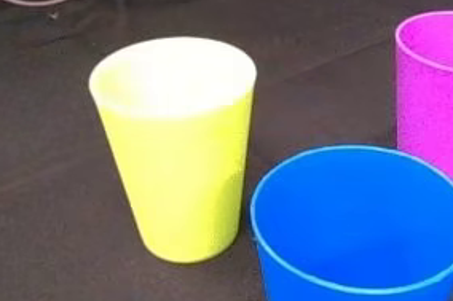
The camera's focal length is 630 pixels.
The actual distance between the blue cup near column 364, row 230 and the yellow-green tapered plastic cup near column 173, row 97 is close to eleven centimetres.
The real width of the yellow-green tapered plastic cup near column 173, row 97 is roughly five centimetres.
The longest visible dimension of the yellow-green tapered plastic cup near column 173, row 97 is nine centimetres.
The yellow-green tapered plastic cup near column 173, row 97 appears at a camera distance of twenty-eight centimetres.
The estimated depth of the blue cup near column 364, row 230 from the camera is twenty-two centimetres.
